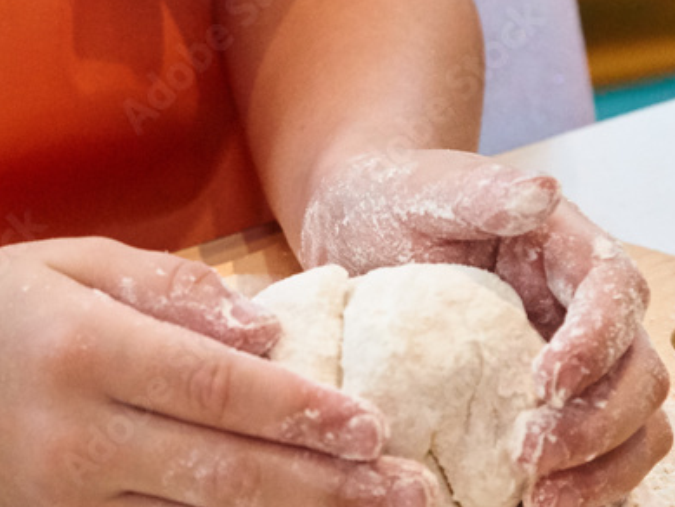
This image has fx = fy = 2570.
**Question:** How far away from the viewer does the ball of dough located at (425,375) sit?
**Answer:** 68.7 centimetres

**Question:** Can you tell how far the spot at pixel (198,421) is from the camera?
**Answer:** 66.0 centimetres

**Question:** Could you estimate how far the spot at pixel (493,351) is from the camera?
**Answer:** 69.3 centimetres

